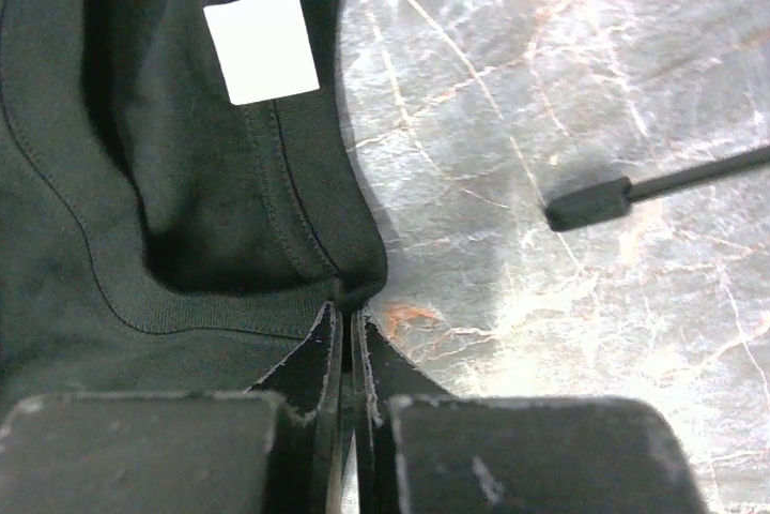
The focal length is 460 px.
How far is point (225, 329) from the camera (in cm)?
15.8
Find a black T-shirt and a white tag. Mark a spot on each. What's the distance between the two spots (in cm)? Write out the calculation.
Black T-shirt: pixel (140, 230), depth ≈ 15.3 cm
White tag: pixel (257, 27), depth ≈ 12.7 cm
Offset in the image plane ≈ 7.0 cm
Depth offset = 15.3 - 12.7 = 2.6 cm
Distance = √(offset in the image plane² + depth offset²) = √(7.0² + 2.6²) = 7.5 cm
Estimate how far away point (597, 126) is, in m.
0.131
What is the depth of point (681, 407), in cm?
14.6
